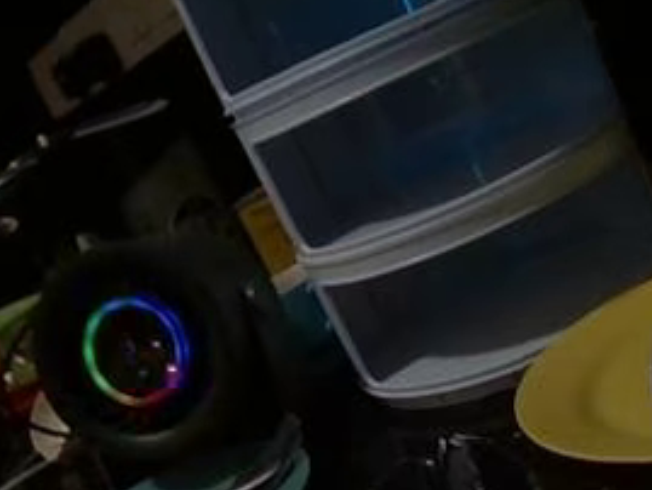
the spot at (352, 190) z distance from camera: 61 cm
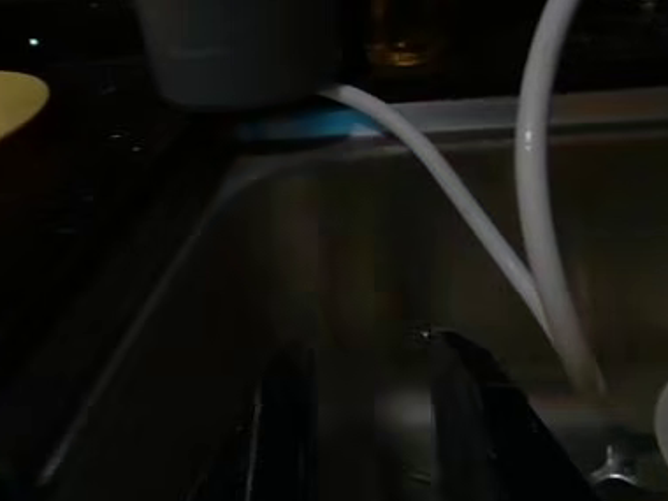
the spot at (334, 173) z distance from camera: 37 cm
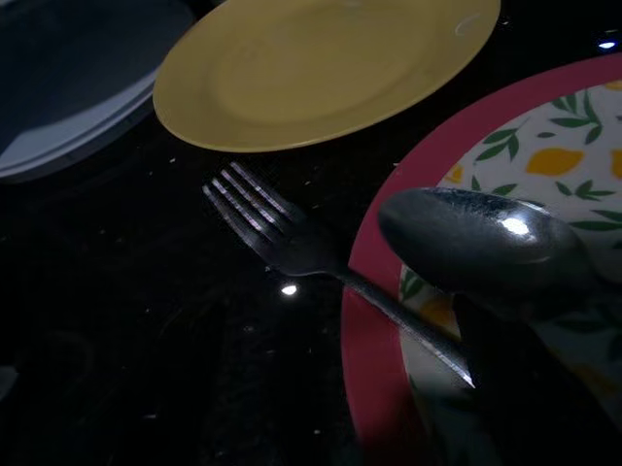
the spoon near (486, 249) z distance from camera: 13 cm
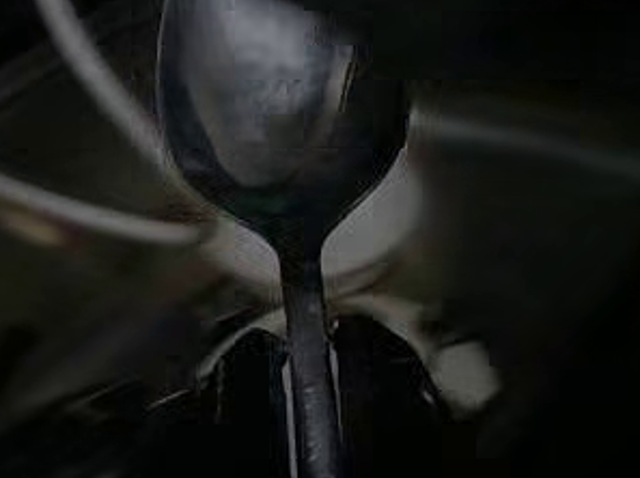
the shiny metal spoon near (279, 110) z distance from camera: 12 cm
